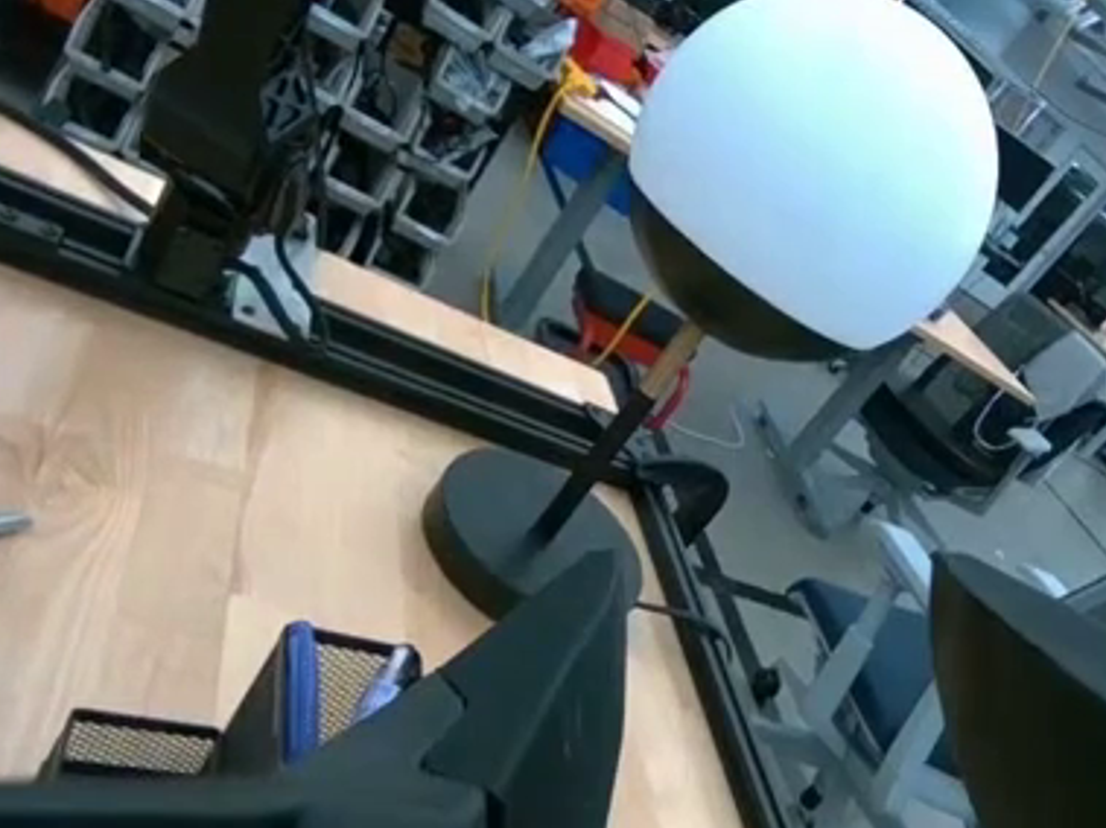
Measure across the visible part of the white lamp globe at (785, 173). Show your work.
Physical size ≈ 18.5 cm
Opposite edges: (633, 188), (996, 153)
Apparent size = sqrt((996 - 633)^2 + (188 - 153)^2) = 365 px
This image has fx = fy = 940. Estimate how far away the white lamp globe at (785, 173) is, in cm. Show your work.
Depth = focal length * physical size / apparent size = 940 * 18.5 / 365 = 47.6 cm
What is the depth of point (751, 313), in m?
0.480
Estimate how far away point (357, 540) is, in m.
0.540
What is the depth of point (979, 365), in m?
2.934
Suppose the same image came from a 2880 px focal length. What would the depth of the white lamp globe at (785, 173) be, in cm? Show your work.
Depth = focal length * physical size / apparent size = 2880 * 18.5 / 365 = 146.0 cm
